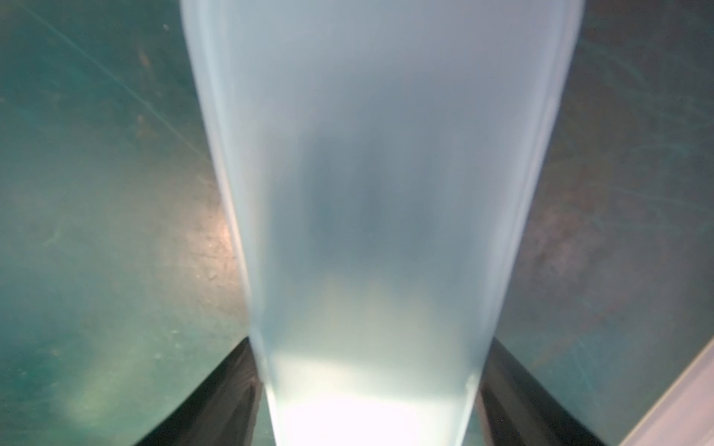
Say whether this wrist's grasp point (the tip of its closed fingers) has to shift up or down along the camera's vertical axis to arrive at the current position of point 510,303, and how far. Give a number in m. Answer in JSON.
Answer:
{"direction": "up", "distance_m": 0.019}

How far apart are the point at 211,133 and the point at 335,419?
10.5 centimetres

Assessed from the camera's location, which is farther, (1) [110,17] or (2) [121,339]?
(2) [121,339]

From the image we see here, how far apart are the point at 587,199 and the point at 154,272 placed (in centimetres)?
14.8

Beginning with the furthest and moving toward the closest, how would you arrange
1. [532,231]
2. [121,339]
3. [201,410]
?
[121,339] → [532,231] → [201,410]

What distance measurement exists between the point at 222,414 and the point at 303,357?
2.7 centimetres

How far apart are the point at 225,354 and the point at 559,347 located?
0.138m

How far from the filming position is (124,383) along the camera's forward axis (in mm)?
116

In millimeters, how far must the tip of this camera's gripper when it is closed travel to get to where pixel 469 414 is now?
49

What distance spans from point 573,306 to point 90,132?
169 mm

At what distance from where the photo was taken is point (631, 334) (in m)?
0.096

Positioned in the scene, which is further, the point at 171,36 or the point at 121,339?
the point at 121,339

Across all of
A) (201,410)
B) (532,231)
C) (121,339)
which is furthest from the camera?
(121,339)

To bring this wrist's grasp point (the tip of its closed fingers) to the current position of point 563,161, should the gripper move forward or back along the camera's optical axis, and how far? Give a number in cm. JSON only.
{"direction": "back", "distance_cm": 2.3}

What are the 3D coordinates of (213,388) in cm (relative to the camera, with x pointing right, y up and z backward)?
(-3.8, -4.4, -6.7)

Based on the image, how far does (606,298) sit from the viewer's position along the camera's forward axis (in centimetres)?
9.0

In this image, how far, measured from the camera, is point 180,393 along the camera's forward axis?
0.118m

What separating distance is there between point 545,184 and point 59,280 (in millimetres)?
174

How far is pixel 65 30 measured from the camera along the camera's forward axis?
0.064 m

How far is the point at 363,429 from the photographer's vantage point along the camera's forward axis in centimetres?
9.8

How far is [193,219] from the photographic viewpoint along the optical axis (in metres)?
0.083

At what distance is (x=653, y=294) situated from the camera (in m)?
0.089

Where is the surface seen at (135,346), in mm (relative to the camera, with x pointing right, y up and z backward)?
(-95, -54, -107)

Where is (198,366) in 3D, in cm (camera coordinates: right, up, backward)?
(-7.0, -6.4, -11.1)

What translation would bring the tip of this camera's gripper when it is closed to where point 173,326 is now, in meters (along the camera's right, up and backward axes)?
(-0.075, 0.007, -0.007)

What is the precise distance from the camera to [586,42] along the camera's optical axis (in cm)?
6.2
